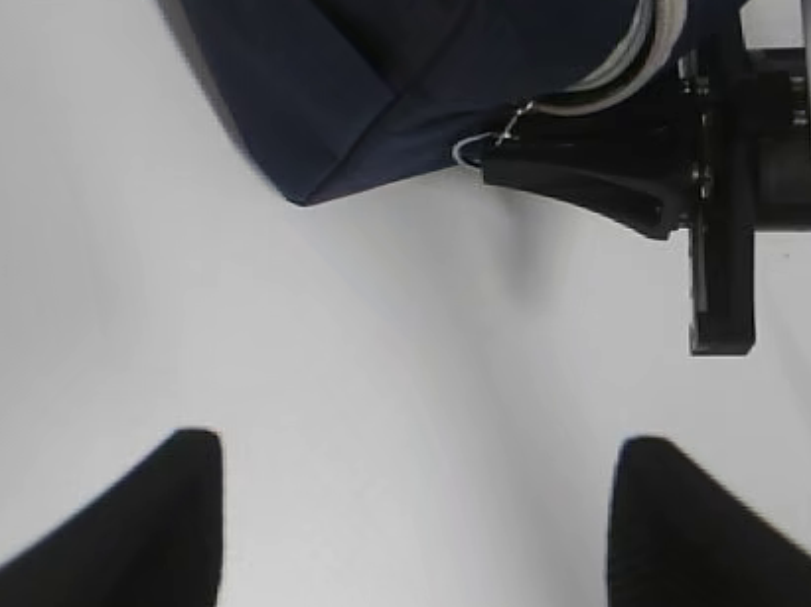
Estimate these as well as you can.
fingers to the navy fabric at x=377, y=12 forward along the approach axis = 18.3 cm
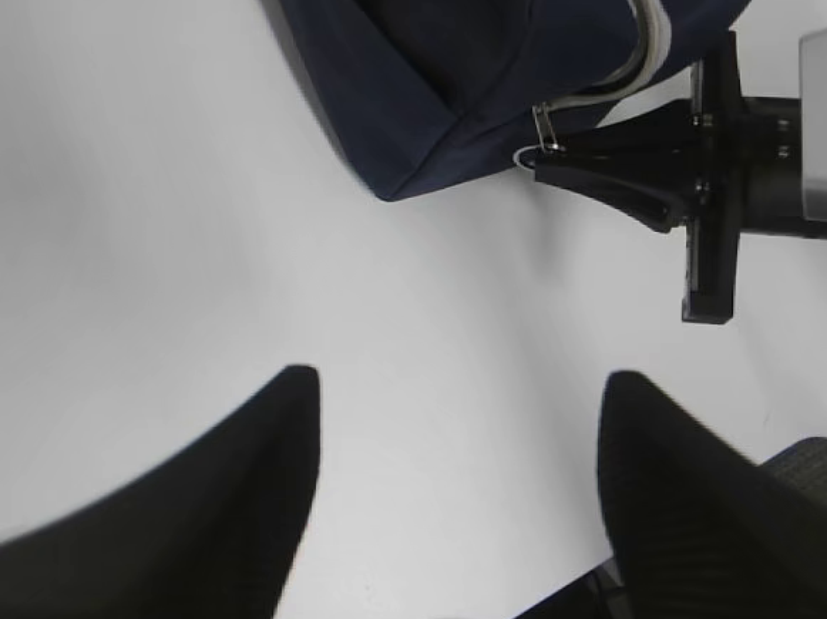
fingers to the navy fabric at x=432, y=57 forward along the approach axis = 19.0 cm
